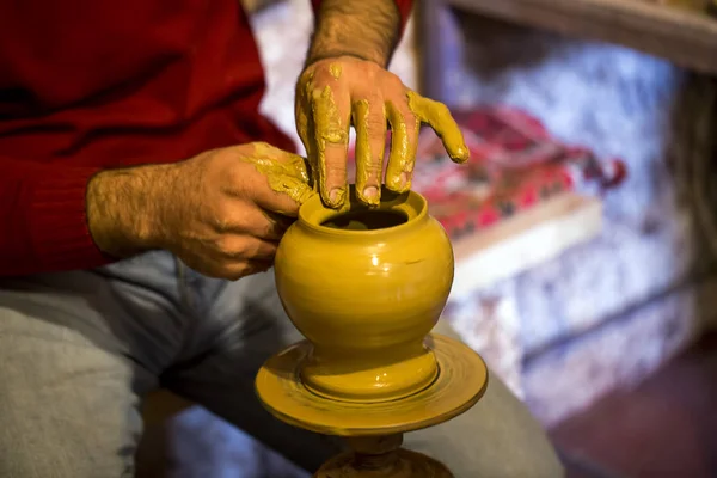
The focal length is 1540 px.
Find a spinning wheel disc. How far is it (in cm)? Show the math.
Position in the image: (380, 414)
Edges: (261, 399), (485, 387)
Size in the image = sqrt((485 - 261)**2 + (399 - 387)**2) = 224 px
True size ~ 17.4 cm
Depth = focal length * true size / size in the image = 1540 * 17.4 / 224 = 119.6 cm
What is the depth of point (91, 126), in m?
1.40
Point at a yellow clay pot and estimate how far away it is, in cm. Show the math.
Position in the image: (366, 294)
Edges: (351, 187), (366, 399)
Size in the image = sqrt((366 - 351)**2 + (399 - 187)**2) = 213 px
True size ~ 16.1 cm
Depth = focal length * true size / size in the image = 1540 * 16.1 / 213 = 116.4 cm
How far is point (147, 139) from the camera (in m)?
1.42
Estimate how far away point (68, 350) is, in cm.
132.1
